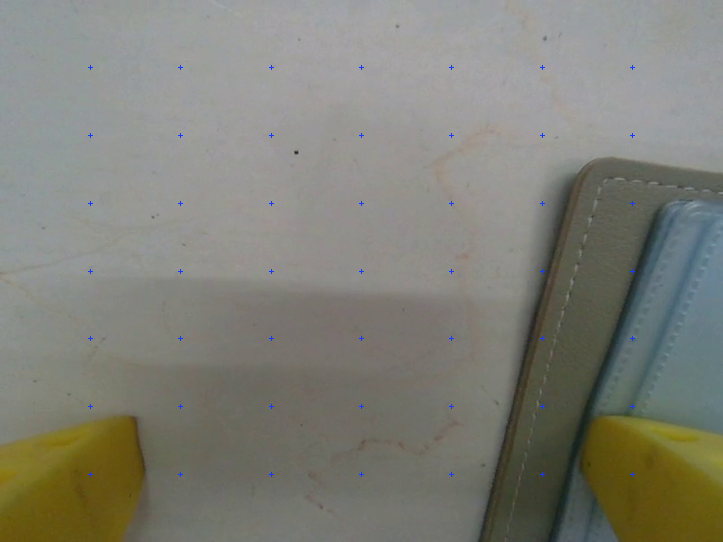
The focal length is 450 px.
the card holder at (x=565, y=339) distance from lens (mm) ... 80
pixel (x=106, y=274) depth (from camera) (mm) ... 78
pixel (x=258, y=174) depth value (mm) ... 73
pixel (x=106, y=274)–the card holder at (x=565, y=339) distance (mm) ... 83
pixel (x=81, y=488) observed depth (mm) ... 73
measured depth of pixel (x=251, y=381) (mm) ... 83
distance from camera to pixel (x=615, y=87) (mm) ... 70
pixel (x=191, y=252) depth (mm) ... 77
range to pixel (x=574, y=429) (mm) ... 86
